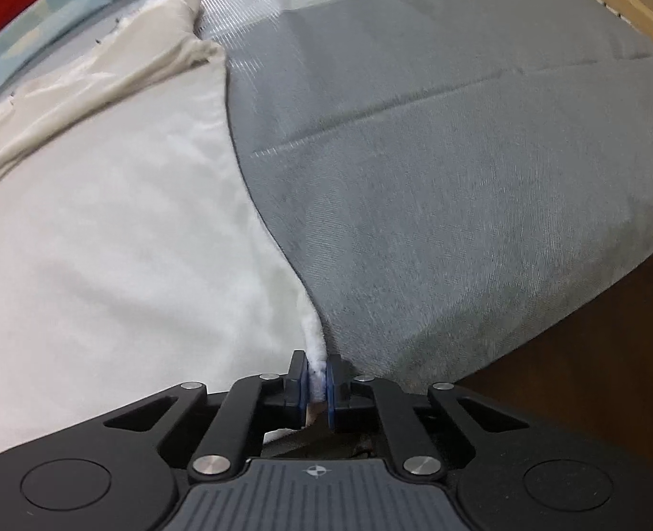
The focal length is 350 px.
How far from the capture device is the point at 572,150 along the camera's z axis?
8.63 inches

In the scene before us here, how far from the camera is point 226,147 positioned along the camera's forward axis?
0.247 m

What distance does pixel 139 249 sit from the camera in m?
0.220

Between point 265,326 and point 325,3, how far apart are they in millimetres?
366

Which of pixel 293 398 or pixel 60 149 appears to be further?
pixel 60 149

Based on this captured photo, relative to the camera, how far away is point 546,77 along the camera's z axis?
0.838 feet

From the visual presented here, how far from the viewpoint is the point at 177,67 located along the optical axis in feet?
0.987

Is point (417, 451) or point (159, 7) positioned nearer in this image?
point (417, 451)

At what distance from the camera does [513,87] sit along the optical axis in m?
0.250

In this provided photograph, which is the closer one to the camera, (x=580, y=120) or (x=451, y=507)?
(x=451, y=507)

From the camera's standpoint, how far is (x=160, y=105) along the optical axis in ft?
0.929

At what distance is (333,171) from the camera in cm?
22.6

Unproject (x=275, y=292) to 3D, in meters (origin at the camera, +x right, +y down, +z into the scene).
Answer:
(-0.028, 0.014, 0.195)

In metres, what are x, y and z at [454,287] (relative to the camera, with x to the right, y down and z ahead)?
(0.071, 0.012, 0.189)

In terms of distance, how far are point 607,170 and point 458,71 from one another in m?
0.148

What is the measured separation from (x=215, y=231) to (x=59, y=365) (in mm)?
148

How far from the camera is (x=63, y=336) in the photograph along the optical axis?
0.199 meters

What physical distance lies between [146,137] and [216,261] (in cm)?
15.0

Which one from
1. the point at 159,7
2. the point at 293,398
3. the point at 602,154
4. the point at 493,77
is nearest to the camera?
the point at 293,398

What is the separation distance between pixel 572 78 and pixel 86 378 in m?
0.477

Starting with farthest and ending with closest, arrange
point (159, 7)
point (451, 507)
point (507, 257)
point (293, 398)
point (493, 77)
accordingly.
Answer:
point (159, 7), point (493, 77), point (507, 257), point (293, 398), point (451, 507)

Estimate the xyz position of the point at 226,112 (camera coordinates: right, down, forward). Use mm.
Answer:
(-80, -124, 264)

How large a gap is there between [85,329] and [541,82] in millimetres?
417
